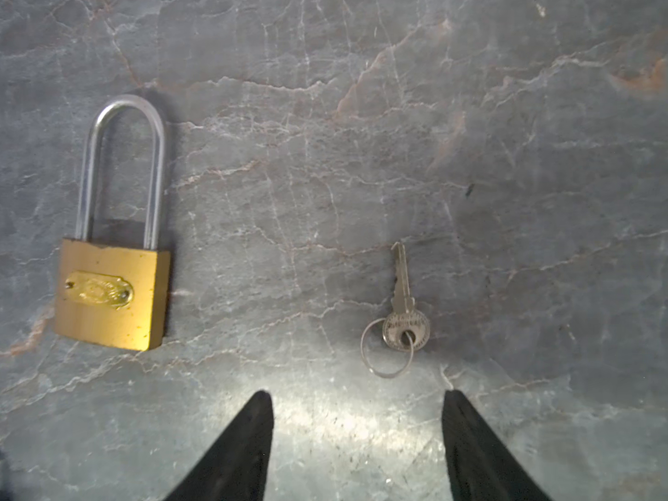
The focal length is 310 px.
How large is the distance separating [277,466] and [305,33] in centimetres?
19.3

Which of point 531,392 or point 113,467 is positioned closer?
point 531,392

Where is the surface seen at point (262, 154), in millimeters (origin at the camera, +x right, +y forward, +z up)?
(-34, 151, 44)

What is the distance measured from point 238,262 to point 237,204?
0.088ft

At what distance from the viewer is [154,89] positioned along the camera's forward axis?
166mm

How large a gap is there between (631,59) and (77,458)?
319 millimetres

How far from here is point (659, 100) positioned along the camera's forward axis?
0.354 ft

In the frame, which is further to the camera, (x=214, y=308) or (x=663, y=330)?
(x=214, y=308)

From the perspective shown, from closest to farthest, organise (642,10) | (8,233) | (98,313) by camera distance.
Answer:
1. (642,10)
2. (98,313)
3. (8,233)

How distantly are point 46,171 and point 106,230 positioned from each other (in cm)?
5.1

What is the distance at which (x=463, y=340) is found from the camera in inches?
5.14

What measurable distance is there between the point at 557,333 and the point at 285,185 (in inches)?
5.19

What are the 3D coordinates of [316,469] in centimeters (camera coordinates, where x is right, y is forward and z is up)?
(-0.7, 15.0, -9.4)

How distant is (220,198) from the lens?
0.519 ft

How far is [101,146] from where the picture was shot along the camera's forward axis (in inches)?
6.92

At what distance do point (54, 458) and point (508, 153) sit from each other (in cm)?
27.6

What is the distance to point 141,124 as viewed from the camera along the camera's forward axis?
0.169 metres

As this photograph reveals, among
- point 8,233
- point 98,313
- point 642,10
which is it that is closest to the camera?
point 642,10

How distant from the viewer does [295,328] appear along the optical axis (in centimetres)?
15.0

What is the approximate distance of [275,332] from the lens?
153 mm

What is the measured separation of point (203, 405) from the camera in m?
0.165

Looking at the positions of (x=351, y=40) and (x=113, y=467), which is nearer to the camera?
(x=351, y=40)

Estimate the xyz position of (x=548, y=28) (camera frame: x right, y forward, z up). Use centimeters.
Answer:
(8.9, 11.7, 8.6)
